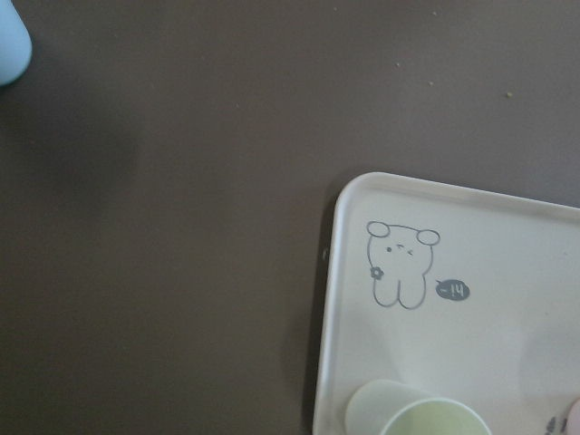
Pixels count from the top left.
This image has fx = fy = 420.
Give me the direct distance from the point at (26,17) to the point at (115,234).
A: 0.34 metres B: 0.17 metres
B
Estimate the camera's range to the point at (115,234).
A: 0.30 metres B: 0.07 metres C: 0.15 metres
A
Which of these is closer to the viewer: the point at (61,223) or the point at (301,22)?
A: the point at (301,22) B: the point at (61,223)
B
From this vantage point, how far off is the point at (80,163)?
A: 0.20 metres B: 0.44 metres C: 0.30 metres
C
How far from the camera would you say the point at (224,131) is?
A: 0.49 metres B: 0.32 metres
B
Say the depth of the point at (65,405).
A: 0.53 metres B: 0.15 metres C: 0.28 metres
C
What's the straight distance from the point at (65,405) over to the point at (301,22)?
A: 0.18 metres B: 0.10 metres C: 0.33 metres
C
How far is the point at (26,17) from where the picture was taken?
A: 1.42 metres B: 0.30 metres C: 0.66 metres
B
